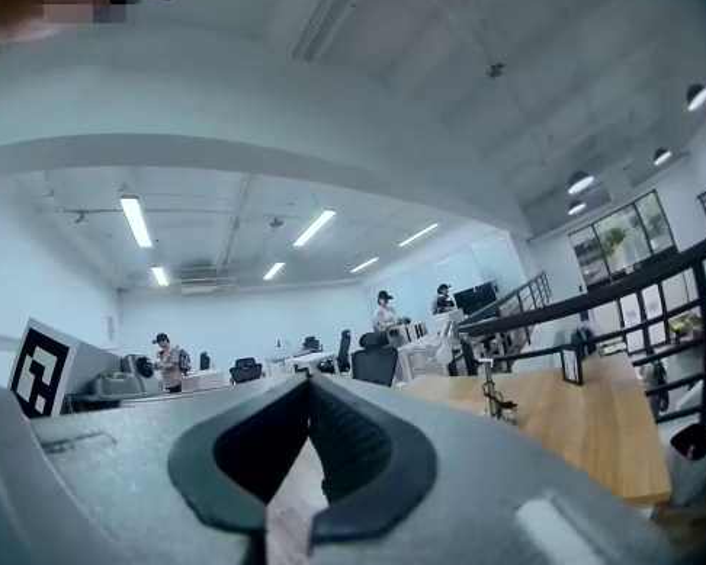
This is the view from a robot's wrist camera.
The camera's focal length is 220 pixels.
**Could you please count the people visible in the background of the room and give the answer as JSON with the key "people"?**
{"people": 3}

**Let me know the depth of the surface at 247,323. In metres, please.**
5.45 m

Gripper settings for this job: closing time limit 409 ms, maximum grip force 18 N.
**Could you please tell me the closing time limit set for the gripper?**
The closing time limit is 409 ms.

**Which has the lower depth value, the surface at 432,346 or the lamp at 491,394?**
The lamp at 491,394

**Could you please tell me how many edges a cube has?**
A cube has 12 edges.

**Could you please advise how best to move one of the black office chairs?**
Gently push it by the backrest.

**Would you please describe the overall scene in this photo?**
This is a wide-angle view of a bright office with white walls, ceiling lights, desks and dark office chairs, with a few people in the background. A wooden tabletop and a dark railing are on the right, with windows beyond. The grey and black parts of a gripper fill the foreground.

